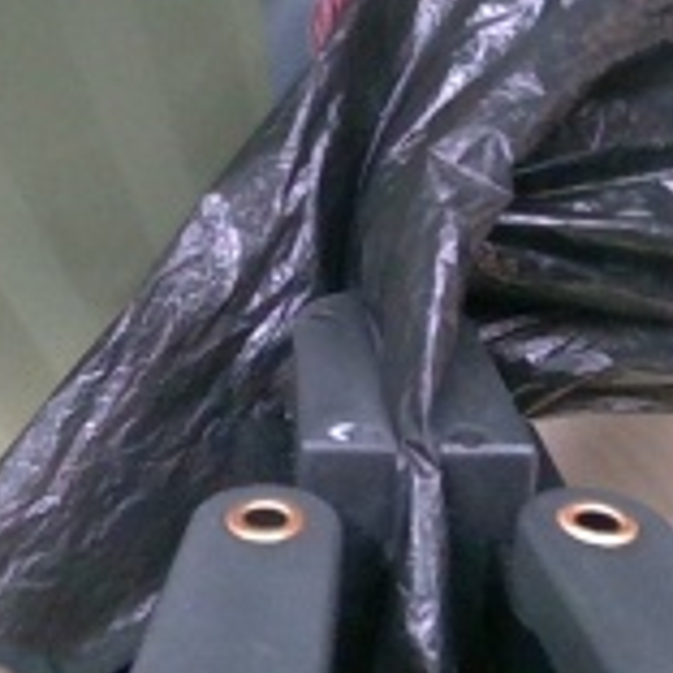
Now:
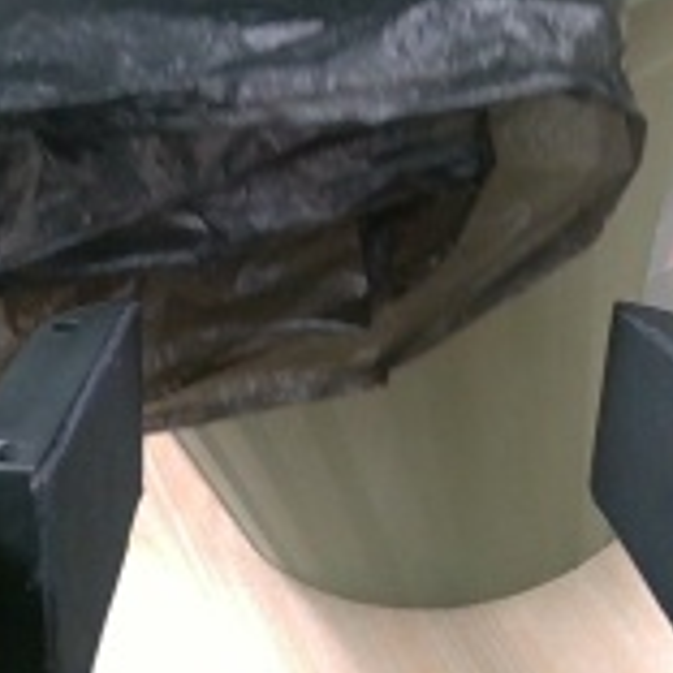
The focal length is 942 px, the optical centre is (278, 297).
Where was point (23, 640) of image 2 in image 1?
on the gripper
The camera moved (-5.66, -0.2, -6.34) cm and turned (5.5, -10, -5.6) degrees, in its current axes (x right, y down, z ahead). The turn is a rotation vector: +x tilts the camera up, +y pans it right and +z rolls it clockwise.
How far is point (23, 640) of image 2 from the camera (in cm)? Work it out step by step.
Same point in image 1: it moves with the camera, so can't triangulate
Depth ≈ 7.1 cm
